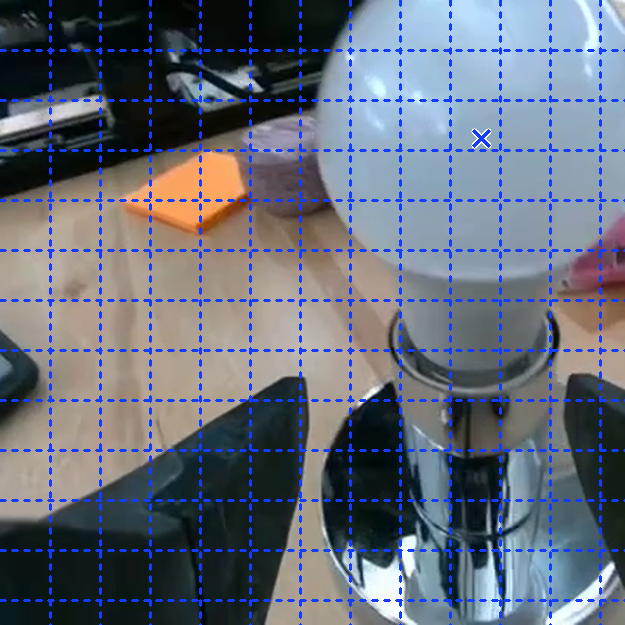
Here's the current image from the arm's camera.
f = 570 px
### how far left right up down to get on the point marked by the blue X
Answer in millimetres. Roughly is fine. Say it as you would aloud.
zero millimetres to the right and fifty-one millimetres up

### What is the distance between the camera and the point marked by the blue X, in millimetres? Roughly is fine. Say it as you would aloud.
sixty-six millimetres

